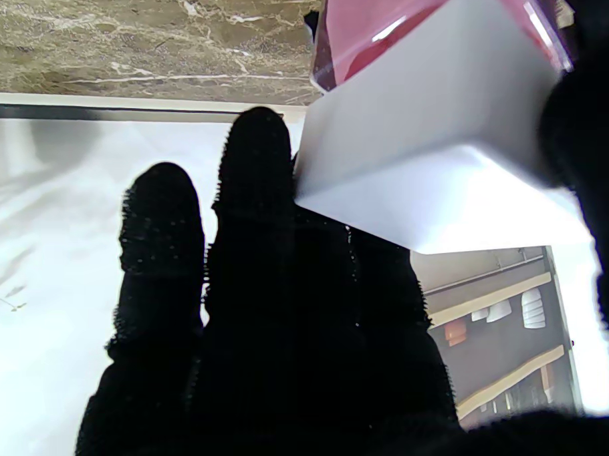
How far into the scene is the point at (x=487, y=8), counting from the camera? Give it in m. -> 0.068 metres or so.
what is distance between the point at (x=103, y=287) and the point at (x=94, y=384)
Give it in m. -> I get 0.132 metres.
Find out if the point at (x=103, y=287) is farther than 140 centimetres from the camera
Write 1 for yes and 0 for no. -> 0
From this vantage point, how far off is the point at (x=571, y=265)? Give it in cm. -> I'd estimate 98.9 centimetres.
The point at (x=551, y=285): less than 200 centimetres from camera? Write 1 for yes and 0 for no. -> 1
